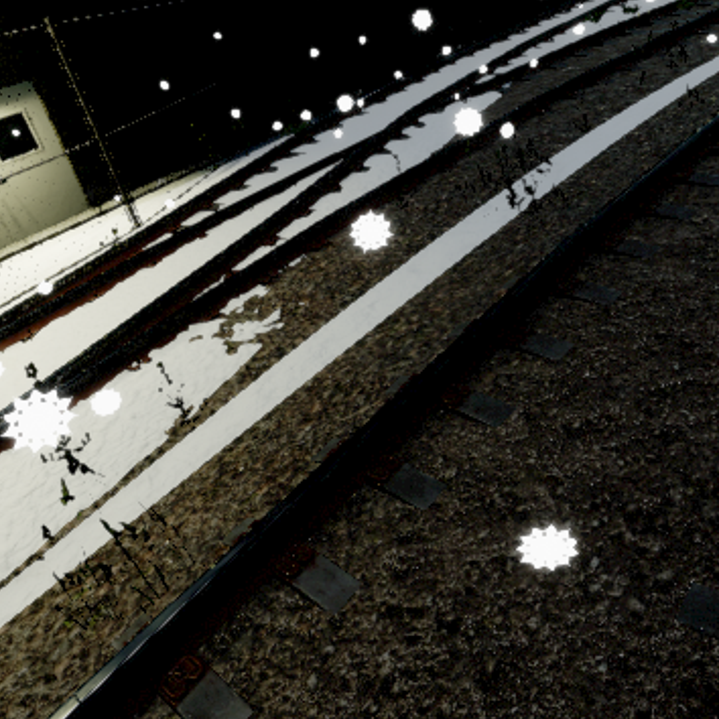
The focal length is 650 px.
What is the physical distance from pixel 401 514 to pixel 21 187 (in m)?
10.8

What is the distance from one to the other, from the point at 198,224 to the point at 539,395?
5581 millimetres

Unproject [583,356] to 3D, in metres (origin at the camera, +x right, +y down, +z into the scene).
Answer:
(1.32, -0.04, 3.84)

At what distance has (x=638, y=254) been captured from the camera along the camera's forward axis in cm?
463

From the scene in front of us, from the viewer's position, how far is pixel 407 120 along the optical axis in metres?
9.95

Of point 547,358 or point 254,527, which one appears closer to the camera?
point 254,527

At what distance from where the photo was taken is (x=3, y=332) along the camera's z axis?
6.52 m

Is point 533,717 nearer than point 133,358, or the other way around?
point 533,717

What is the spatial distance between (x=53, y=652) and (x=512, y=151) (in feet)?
22.7

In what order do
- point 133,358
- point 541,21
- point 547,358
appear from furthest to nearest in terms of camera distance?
point 541,21, point 133,358, point 547,358

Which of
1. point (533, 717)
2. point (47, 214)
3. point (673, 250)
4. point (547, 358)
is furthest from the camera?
point (47, 214)

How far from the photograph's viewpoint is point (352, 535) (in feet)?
10.5

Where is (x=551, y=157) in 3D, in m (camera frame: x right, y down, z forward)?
(2.30, -2.43, 7.46)

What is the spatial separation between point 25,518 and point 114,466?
0.57 metres

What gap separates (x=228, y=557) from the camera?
298cm

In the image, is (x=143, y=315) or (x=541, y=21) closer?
(x=143, y=315)

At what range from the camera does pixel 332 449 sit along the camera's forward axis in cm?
365

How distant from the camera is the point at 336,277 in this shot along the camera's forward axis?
19.6 ft

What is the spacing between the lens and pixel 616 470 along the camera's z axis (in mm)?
3068

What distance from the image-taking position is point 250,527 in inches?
128

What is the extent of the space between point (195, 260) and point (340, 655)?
17.6ft

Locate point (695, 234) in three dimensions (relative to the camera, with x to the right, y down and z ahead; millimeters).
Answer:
(2490, -942, 4697)

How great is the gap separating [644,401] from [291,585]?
1.96 metres
